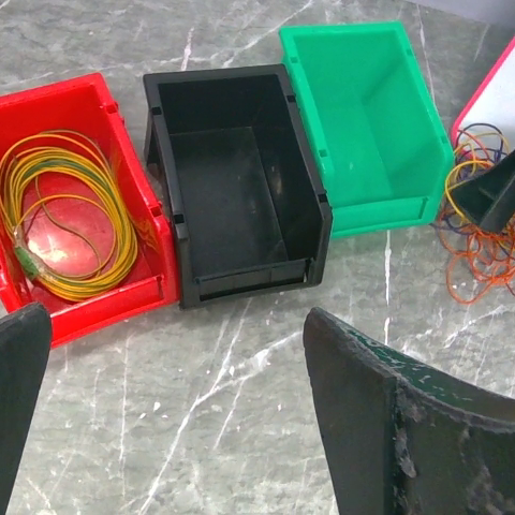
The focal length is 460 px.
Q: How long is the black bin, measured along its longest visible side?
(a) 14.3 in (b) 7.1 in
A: b
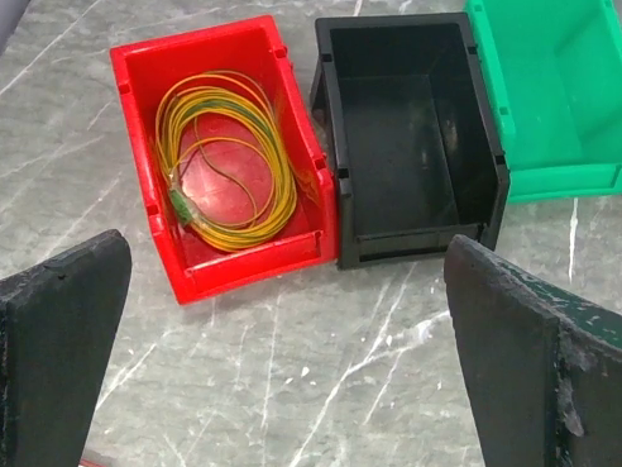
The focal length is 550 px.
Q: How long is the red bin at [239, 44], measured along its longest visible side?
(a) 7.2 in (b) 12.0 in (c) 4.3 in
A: a
